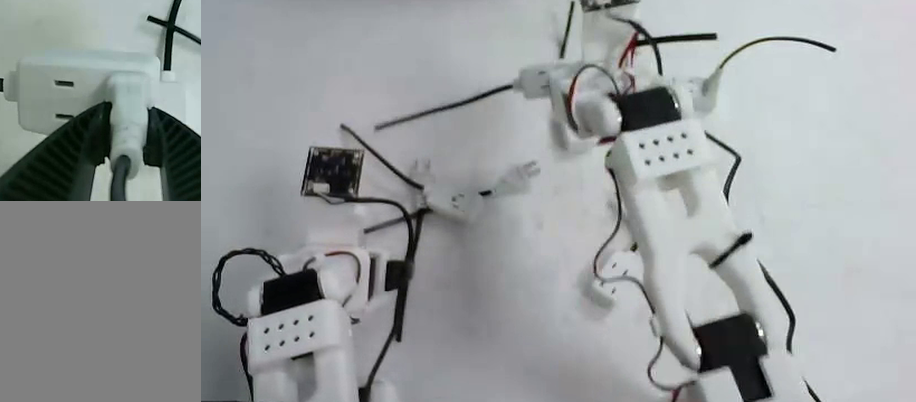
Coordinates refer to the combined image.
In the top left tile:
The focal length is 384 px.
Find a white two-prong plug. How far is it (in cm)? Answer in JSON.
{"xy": [127, 122], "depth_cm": 12.5}
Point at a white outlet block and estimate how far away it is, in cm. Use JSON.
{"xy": [64, 89], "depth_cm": 15.9}
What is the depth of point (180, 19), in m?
0.278
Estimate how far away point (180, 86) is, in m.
0.247
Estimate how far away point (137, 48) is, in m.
0.273
